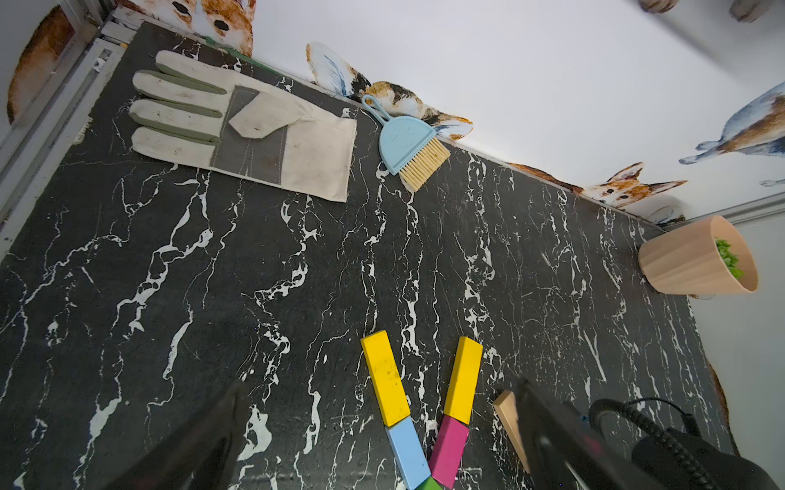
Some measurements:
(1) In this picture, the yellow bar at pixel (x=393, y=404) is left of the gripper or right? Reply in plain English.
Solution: Relative to the gripper, the yellow bar at pixel (x=393, y=404) is on the right.
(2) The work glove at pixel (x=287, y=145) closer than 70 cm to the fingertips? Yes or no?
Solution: Yes
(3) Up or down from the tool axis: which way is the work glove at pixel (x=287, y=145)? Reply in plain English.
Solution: To aim directly at the work glove at pixel (x=287, y=145), the end effector must shift, in its own frame, up.
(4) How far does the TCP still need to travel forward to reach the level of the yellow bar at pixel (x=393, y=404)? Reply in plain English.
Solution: Along the gripper's pointing direction, the yellow bar at pixel (x=393, y=404) lies ahead of the fingertips by 13.0 cm.
